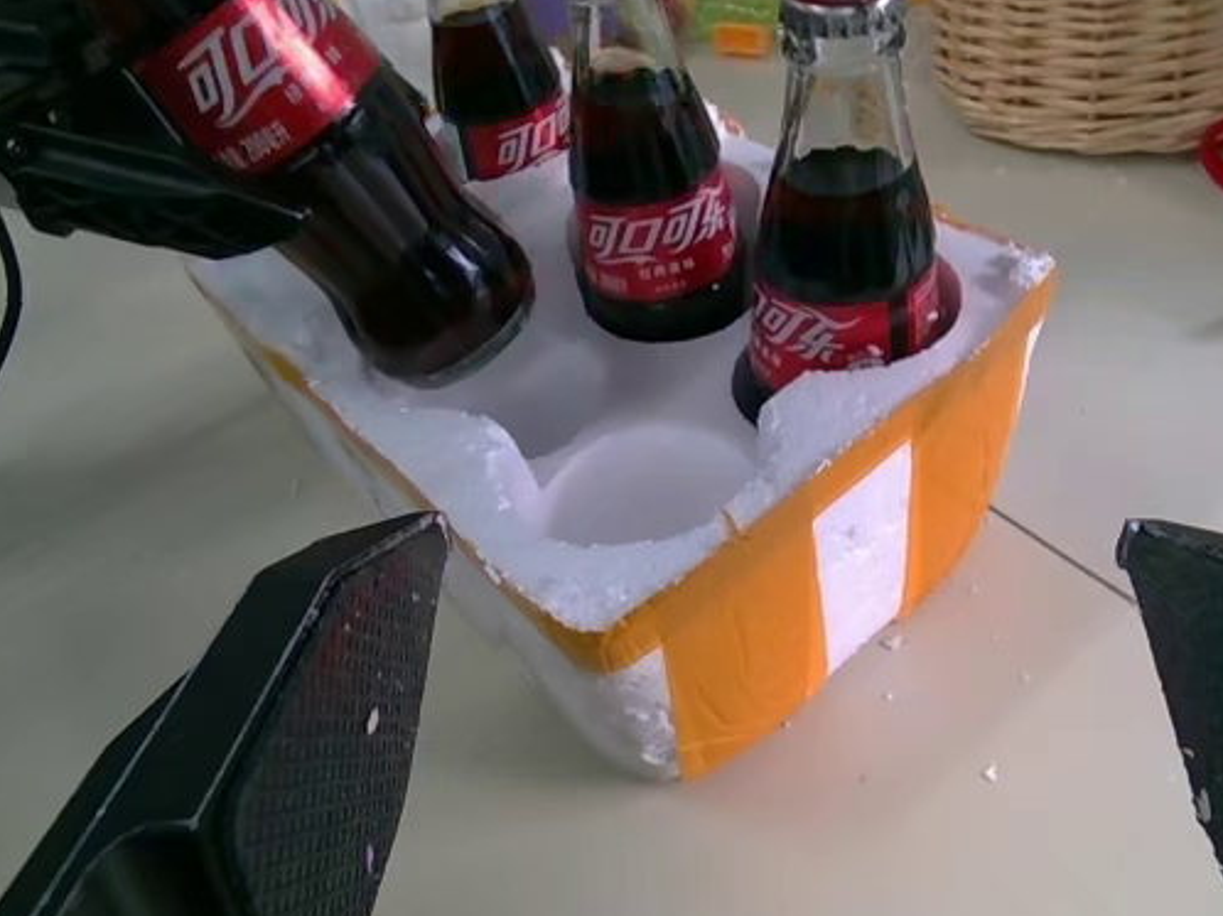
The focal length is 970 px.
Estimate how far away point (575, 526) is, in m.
0.251
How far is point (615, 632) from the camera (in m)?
0.202
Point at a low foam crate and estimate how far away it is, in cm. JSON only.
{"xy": [681, 566], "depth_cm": 20.8}
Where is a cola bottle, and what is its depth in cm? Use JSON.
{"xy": [232, 38], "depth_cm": 20.6}
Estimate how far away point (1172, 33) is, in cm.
43.4
